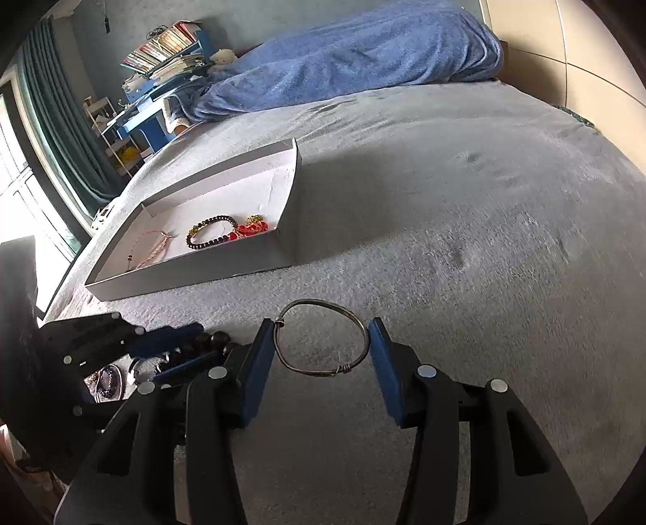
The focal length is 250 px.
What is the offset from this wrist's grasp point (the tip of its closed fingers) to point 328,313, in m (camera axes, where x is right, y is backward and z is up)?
(0.005, -0.025, 0.006)

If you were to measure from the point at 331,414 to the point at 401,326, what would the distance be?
0.063 m

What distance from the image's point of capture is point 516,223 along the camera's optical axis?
156mm

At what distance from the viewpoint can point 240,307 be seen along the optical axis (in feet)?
0.579

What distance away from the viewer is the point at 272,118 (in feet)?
1.891

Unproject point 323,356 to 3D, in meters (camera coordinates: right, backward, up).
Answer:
(0.002, -0.135, -0.052)

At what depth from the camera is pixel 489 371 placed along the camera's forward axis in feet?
0.327

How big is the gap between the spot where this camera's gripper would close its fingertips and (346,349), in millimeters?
19

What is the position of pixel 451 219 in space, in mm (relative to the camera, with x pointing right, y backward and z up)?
(107, -179, 37)

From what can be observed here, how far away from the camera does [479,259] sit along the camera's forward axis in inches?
5.82

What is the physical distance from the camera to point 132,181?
1.867ft

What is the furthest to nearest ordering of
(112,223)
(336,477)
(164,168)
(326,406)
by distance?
(164,168), (112,223), (326,406), (336,477)

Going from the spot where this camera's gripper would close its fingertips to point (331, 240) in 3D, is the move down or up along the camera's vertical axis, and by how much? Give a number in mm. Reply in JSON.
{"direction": "up", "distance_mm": 56}

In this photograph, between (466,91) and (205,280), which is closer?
(205,280)

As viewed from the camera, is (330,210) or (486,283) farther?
(330,210)

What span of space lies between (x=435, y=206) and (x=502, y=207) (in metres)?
0.065

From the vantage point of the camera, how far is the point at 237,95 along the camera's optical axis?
0.782 m

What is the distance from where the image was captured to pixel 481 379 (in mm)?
99

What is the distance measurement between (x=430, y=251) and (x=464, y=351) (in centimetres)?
7.7

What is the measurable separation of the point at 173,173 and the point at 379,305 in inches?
23.93

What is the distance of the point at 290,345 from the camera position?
0.477 ft

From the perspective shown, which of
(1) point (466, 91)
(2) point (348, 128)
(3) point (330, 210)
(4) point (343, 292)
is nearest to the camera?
(4) point (343, 292)

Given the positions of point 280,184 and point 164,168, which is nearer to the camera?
point 280,184

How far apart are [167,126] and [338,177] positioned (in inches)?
40.60

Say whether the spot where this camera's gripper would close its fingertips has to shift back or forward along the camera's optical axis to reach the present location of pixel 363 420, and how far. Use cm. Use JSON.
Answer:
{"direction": "back", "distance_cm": 2.4}

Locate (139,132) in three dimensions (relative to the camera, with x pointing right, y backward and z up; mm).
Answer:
(-1539, -1478, 1136)

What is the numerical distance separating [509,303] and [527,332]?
2.3 centimetres
